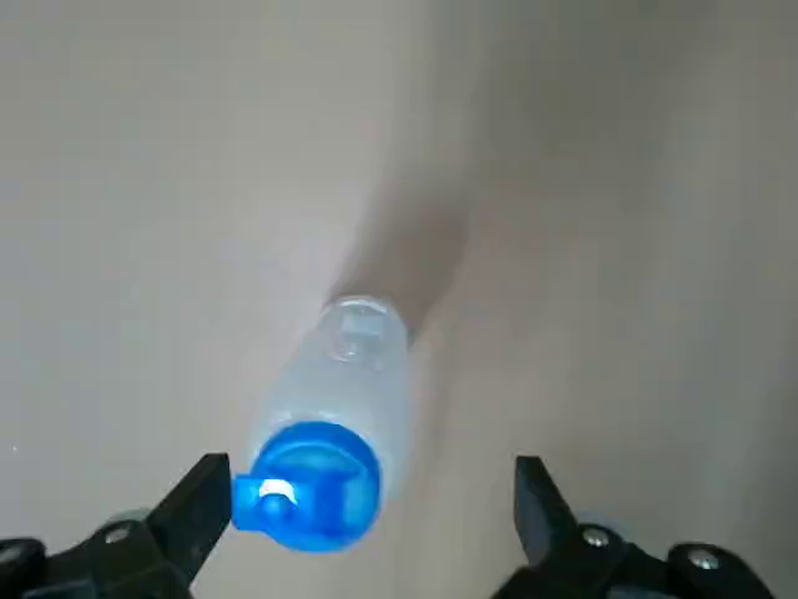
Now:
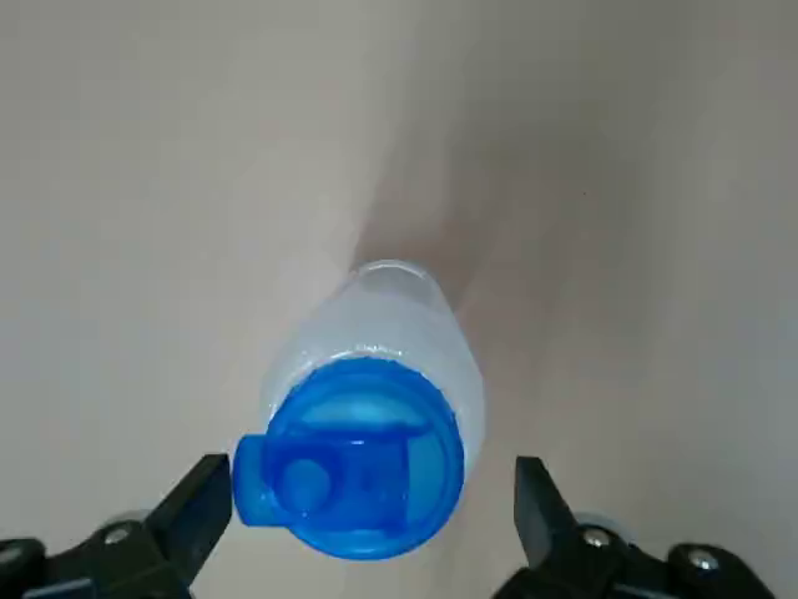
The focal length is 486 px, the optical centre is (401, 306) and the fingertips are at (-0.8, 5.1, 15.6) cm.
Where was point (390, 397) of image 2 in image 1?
[335, 454]
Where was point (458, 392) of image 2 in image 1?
[385, 445]
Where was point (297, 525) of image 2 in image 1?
[272, 531]
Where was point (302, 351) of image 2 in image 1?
[278, 407]
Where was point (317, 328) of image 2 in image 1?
[289, 388]
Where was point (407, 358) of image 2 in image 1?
[351, 421]
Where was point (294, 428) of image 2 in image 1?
[270, 472]
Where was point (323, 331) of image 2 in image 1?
[293, 392]
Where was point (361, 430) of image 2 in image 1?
[315, 474]
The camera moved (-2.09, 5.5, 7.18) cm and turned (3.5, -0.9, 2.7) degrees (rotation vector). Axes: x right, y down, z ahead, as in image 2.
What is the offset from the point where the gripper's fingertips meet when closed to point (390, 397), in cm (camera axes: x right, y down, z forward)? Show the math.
Match in image 1: (335, 454)
Lens distortion: small
Corrected for the turn = (335, 454) rotated by (-3.5, 0.9, -2.7) degrees = (349, 490)
Parallax in y = 490 - 397 = 93 px
Pixels from centre = 490 - 306 = 184 px
Depth = (focal length * move down - pixels from centre * move ahead) / parallax = (486 * 5.5 - 184 * 7.18) / 93 = (2673 - 1321.12) / 93 = 1351.88 / 93 = 14.5 cm
Right of the camera = (x - centre x) * depth / focal length = (390 - 401) * 14.5 / 486 = -0.3 cm
Down from the camera = (y - centre y) * depth / focal length = (397 - 306) * 14.5 / 486 = 2.7 cm
Offset = (right, down, depth) - fingertips = (-0.3, 2.7, 14.5) - (-0.8, 5.1, 15.6) = (0.5, -2.4, -1.1) cm
Between the fingers? no
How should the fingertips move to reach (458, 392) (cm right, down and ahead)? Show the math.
Match in image 1: (385, 445)
Lens distortion: small
Corrected for the turn = (385, 445) rotated by (-3.5, 0.9, -2.7) degrees = (400, 478)
Parallax in y = 478 - 392 = 86 px
Pixels from centre = 478 - 306 = 172 px
Depth = (focal length * move down - pixels from centre * move ahead) / parallax = (486 * 5.5 - 172 * 7.18) / 86 = (2673 - 1234.96) / 86 = 1438.04 / 86 = 16.7 cm
Right of the camera = (x - centre x) * depth / focal length = (458 - 401) * 16.7 / 486 = 2.0 cm
Down from the camera = (y - centre y) * depth / focal length = (392 - 306) * 16.7 / 486 = 3.0 cm
Offset = (right, down, depth) - fingertips = (2.0, 3.0, 16.7) - (-0.8, 5.1, 15.6) = (2.8, -2.1, 1.1) cm
Between the fingers? no
